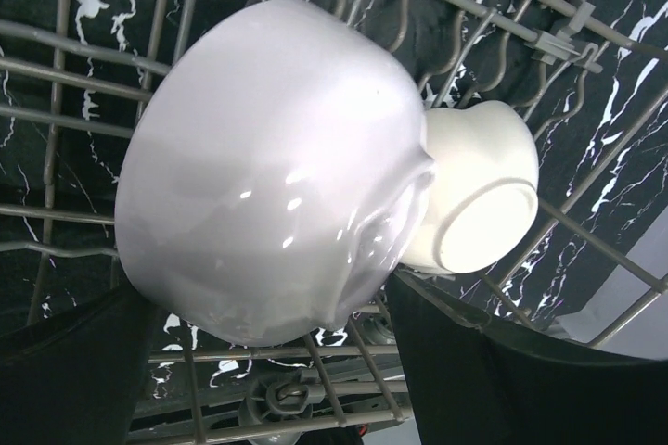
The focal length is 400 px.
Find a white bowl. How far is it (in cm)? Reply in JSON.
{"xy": [480, 215], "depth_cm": 17.5}
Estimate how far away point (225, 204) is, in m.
0.094
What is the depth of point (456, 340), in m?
0.093
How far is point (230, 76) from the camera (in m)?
0.090
